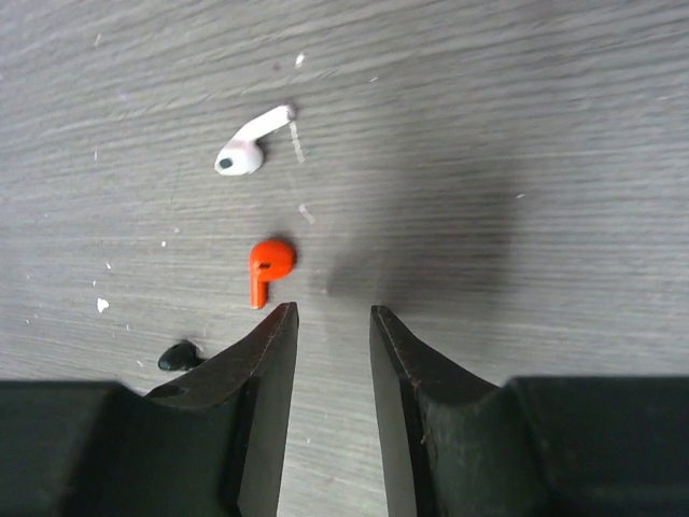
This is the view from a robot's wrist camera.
### Which is closest to the camera between the spot at pixel (563, 195) and the spot at pixel (397, 377)? Tell me briefly.
The nearer one is the spot at pixel (397, 377).

### How far back from the lens is the spot at pixel (82, 131)? Tell me briefly.
Roughly 190 millimeters from the viewpoint.

### Is the spot at pixel (195, 139) less than 90 millimeters out from the lens?
nope

### What's nearer the camera in this picture, the spot at pixel (97, 105) or the spot at pixel (596, 98)? Tell me briefly.
the spot at pixel (596, 98)

### How much is the distance from the spot at pixel (195, 110) to the spot at pixel (82, 131)? Tell me briefly.
Around 69 millimeters.

### Less than 390 millimeters between the lens and the spot at pixel (195, 110)?
yep

### Please determine how far apart the spot at pixel (563, 195) and the spot at pixel (195, 139) are. Tell me briefly.
It comes to 131 millimeters.

### What's the spatial distance between the spot at pixel (97, 105) and the spot at pixel (596, 98)? Tell me briefly.
Around 187 millimeters.

